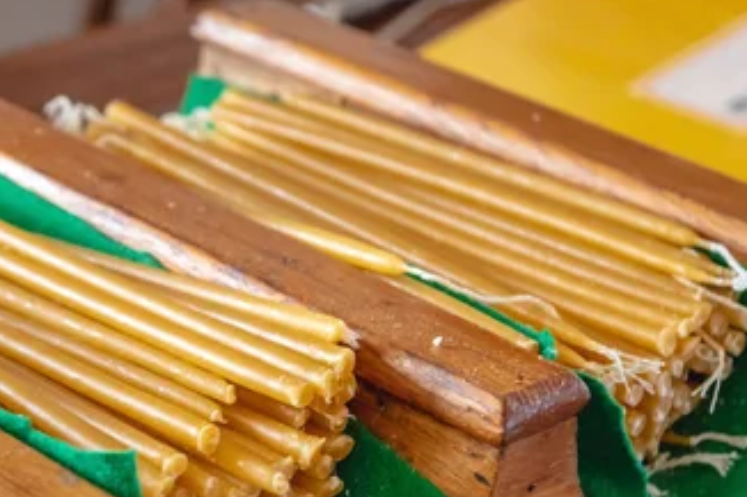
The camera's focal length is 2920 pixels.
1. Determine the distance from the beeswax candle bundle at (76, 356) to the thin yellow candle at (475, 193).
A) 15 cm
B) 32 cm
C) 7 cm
A
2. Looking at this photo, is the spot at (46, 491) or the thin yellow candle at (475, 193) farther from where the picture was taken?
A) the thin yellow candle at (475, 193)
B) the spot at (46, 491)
A
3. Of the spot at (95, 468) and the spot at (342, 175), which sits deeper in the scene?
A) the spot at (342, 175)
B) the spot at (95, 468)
A
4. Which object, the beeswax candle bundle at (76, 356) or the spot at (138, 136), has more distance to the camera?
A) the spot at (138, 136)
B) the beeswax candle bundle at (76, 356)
A
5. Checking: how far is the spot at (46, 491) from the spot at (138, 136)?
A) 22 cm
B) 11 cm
A
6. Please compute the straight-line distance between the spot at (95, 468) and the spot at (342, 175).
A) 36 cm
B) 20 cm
B
